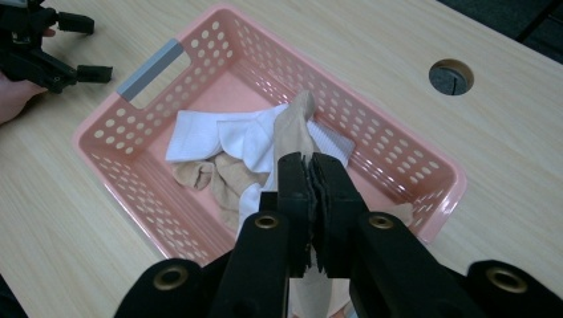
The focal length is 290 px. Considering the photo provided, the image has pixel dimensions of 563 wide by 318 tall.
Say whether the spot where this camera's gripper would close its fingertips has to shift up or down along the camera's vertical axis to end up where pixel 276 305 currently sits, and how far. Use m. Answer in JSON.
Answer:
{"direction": "down", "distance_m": 0.018}

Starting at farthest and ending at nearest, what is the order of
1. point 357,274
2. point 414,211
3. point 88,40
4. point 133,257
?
point 88,40
point 133,257
point 414,211
point 357,274

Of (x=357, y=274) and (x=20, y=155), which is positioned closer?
(x=357, y=274)

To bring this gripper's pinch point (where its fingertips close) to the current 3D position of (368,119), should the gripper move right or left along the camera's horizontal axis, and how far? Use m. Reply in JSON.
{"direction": "right", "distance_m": 0.070}

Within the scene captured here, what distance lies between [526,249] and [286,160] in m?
0.297

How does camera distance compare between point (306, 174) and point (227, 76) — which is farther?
point (227, 76)

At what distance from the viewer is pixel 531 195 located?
11.33 inches

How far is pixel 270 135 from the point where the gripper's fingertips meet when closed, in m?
0.187

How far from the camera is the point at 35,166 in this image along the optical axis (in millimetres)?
363

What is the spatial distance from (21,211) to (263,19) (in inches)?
15.26

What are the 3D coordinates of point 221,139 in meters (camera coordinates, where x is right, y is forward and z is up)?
(-0.061, 0.296, 0.019)

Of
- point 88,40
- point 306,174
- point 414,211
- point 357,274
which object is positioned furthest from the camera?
point 88,40

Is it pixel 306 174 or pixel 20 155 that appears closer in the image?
pixel 306 174

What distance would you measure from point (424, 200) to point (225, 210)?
7.59 inches

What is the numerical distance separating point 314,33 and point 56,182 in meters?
0.373

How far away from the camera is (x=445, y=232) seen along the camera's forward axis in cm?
28.7

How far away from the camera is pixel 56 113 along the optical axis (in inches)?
15.12

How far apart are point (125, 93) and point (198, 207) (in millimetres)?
138

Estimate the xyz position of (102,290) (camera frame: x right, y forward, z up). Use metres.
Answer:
(-0.192, 0.308, -0.143)

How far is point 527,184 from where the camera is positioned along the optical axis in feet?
0.955

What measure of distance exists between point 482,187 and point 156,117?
36.0cm

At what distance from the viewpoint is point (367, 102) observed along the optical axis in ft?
0.808

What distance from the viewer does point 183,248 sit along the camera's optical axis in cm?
25.6

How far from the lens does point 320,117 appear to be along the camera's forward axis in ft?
1.076

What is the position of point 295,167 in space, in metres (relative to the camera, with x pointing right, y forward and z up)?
(0.005, 0.102, -0.003)

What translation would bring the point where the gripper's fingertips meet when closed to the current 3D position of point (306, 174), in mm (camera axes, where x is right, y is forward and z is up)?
(0, -12, 1)

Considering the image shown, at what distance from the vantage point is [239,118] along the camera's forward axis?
1.120 ft
